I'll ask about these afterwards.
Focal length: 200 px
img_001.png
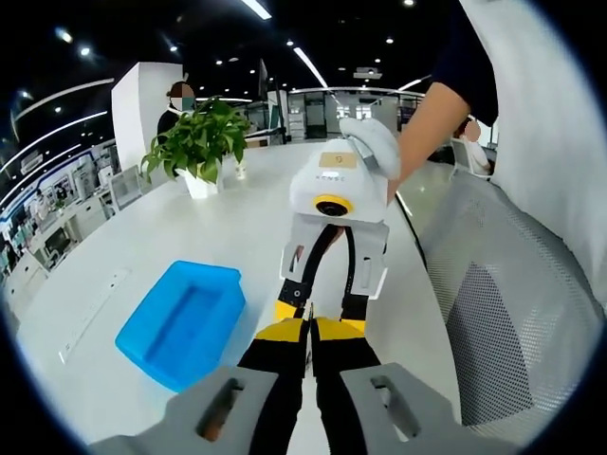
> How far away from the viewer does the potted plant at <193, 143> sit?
About 18.8 inches.
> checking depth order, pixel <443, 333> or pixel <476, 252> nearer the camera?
Pixel <443, 333> is in front.
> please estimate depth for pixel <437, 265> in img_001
Around 10.9 inches.
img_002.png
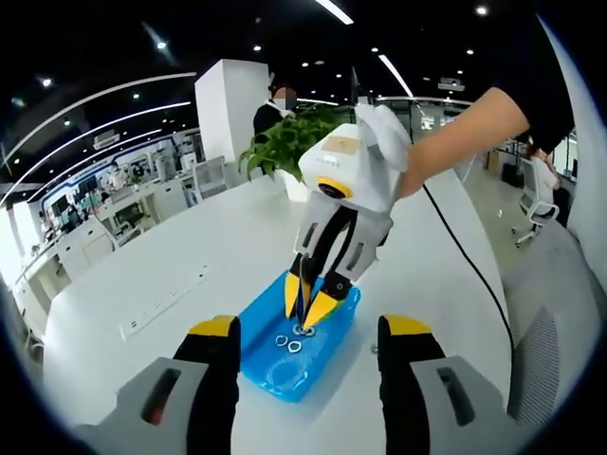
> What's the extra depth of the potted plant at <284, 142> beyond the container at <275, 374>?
The potted plant at <284, 142> is farther by 14.9 inches.
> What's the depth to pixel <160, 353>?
That's 8.1 inches.
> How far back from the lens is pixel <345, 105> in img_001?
199.3 inches from the camera.
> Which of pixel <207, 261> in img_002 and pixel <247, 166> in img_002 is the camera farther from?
Pixel <247, 166> in img_002, by depth.
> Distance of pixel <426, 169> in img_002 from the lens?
I'd estimate 7.2 inches.
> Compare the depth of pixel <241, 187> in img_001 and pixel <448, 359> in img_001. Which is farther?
pixel <241, 187> in img_001
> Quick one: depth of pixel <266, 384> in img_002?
5.9 inches.
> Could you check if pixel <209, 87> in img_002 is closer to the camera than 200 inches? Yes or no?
Yes
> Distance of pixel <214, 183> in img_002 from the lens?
Somewhere near 92.6 inches.
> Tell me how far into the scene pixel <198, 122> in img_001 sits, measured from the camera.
Approximately 19.8 inches.
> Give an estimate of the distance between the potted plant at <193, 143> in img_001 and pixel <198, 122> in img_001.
Close to 3.6 inches.
